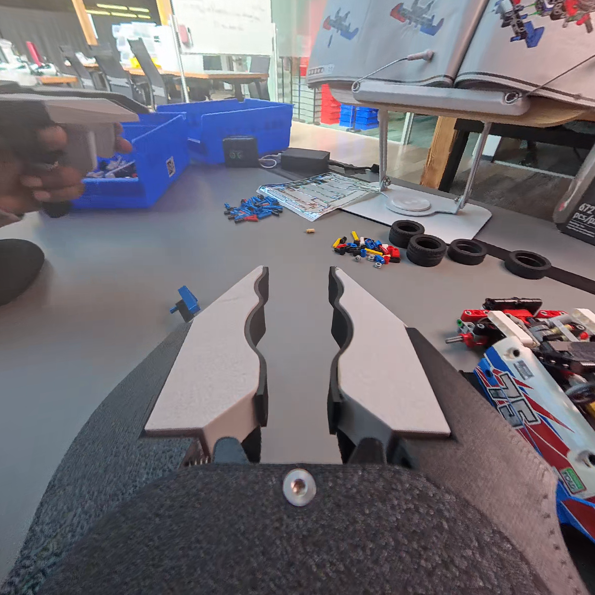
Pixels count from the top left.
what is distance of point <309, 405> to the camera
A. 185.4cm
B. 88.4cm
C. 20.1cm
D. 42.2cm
C.
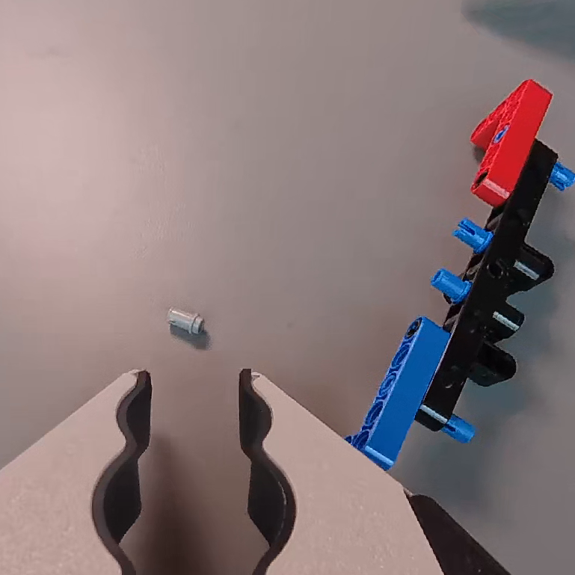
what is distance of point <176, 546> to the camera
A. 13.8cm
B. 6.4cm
A.
